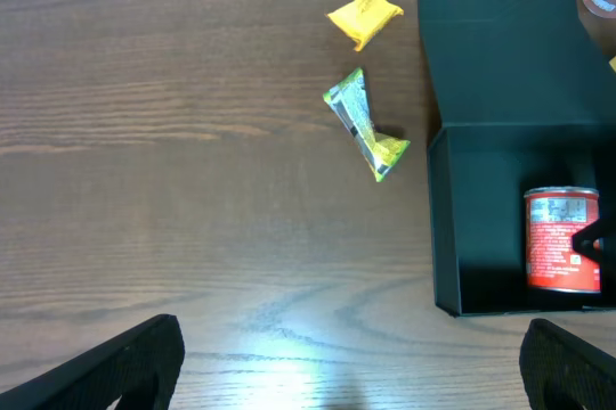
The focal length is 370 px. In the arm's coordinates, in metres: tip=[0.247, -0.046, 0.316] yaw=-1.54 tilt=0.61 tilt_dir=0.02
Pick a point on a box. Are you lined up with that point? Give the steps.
Box: pixel (533, 97)
Going straight down, the gripper lands at: (345, 281)
Offset right in the picture ≈ 0.186 m
Offset up in the picture ≈ 0.185 m
Picture right, in the arm's axes = (cos(yaw), sin(yaw)) = (cos(-1.54), sin(-1.54)) = (0.031, -1.000)
Picture up, in the arm's axes = (-sin(yaw), cos(yaw)) = (1.000, 0.031)
Move = offset right · picture right + offset up · picture up = 0.186 · (0.031, -1.000) + 0.185 · (1.000, 0.031) = (0.191, -0.180) m
Goal = tip + move = (0.247, -0.046) + (0.191, -0.180) = (0.438, -0.226) m
Distance to move = √(0.191² + (-0.180)²) = 0.262 m
Lined up (within 0.02 m)? 0.262 ≥ 0.02, so no
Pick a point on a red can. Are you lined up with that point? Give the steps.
Red can: pixel (560, 205)
Going straight down, the gripper lands at: (345, 281)
Offset right in the picture ≈ 0.210 m
Offset up in the picture ≈ 0.078 m
Picture right, in the arm's axes = (cos(yaw), sin(yaw)) = (cos(-1.54), sin(-1.54)) = (0.031, -1.000)
Picture up, in the arm's axes = (-sin(yaw), cos(yaw)) = (1.000, 0.031)
Move = offset right · picture right + offset up · picture up = 0.210 · (0.031, -1.000) + 0.078 · (1.000, 0.031) = (0.085, -0.208) m
Goal = tip + move = (0.247, -0.046) + (0.085, -0.208) = (0.332, -0.254) m
Distance to move = √(0.085² + (-0.208)²) = 0.225 m
Lined up (within 0.02 m)? 0.225 ≥ 0.02, so no
